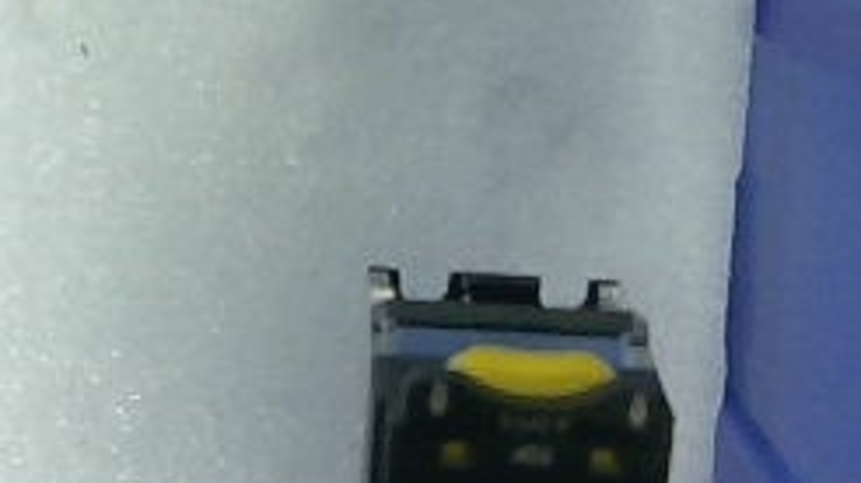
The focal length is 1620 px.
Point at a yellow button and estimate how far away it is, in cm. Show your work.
Pixel: (512, 372)
Edge pixels: (456, 372), (614, 372)
Span in the image = 614 - 456 = 158 px
Physical span: about 1.6 cm
Depth = focal length * physical span / span in the image = 1620 * 1.6 / 158 = 16.4 cm
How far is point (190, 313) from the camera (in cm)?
29.7
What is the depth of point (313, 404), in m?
0.301
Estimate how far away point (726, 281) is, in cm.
30.2
